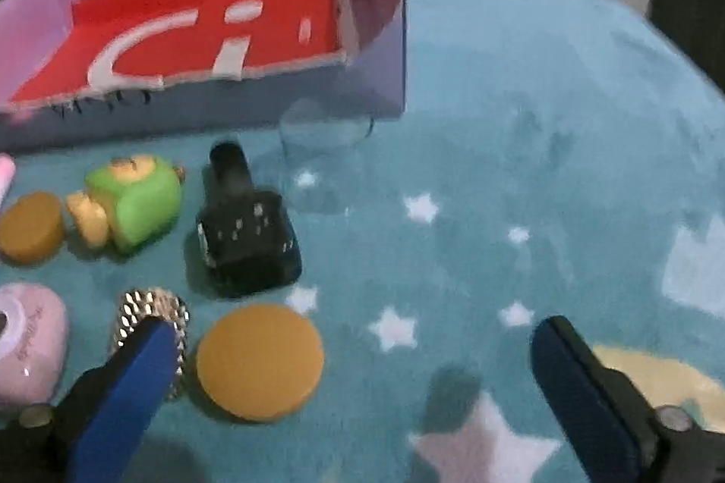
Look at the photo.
For a loop over y counting down from height-1 in top-left-origin pixel coordinates, which is reached first, the pink bottle at pixel (14, 345) or the black bottle at pixel (246, 235)? the pink bottle
Once the picture is given a quarter turn to the left, is the black bottle at pixel (246, 235) positioned lower or higher than the pink bottle at pixel (14, 345)? higher
An instruction says 'move ___ from the black bottle at pixel (246, 235) to reach the pink bottle at pixel (14, 345)' in the camera's view. Which word would make it wrong, right or left? right
